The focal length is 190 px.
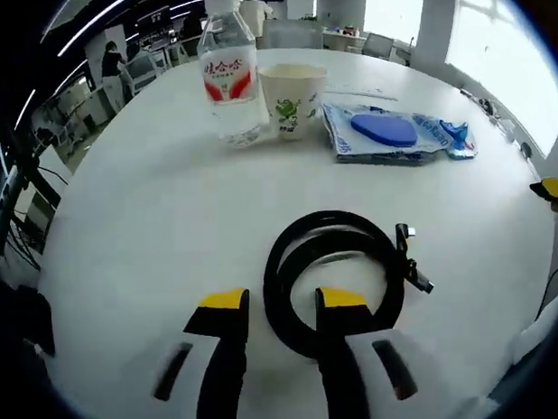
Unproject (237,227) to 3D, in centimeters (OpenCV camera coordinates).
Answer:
(-3.4, 1.5, 15.6)

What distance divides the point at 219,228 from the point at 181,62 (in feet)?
17.72

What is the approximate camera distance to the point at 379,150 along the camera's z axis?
190 mm

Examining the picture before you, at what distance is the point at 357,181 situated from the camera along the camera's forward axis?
0.588ft

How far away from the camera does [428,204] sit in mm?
162

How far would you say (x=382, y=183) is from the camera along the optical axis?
178mm

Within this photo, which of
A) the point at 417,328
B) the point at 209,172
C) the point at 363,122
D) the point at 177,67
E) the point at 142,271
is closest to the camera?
the point at 417,328

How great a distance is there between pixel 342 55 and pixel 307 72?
0.66 meters

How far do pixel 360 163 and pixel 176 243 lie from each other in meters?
0.20

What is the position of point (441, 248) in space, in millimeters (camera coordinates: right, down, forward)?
(158, 39, 133)

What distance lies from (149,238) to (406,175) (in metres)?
0.28

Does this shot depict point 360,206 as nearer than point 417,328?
No

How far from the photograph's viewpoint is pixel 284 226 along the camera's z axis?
0.15 meters

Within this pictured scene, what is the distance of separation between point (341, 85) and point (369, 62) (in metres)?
0.45

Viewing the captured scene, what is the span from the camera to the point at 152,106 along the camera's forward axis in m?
0.33

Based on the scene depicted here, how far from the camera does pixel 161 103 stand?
33.0 cm

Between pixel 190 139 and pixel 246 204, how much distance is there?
0.14 meters

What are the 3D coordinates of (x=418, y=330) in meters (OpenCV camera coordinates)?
(0.110, 0.097, 0.097)

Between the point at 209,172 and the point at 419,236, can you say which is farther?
the point at 209,172

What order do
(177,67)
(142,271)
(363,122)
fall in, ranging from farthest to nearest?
(177,67) → (363,122) → (142,271)

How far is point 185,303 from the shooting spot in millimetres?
120

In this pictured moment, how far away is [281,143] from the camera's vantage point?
21.4 cm
